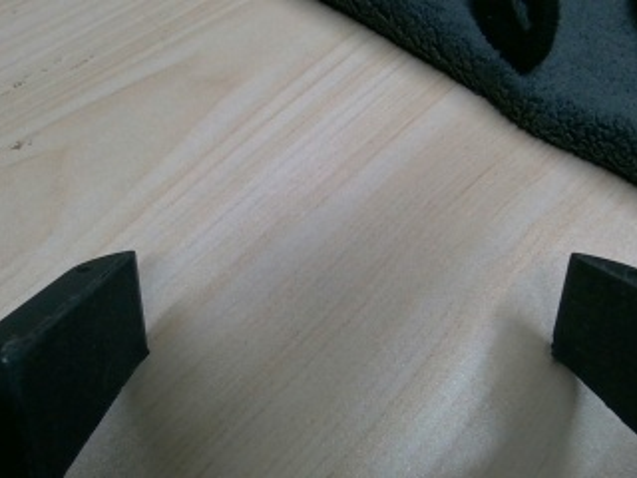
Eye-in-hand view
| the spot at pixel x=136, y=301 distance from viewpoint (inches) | 3 |
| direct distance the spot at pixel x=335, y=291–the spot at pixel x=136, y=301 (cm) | 4 |
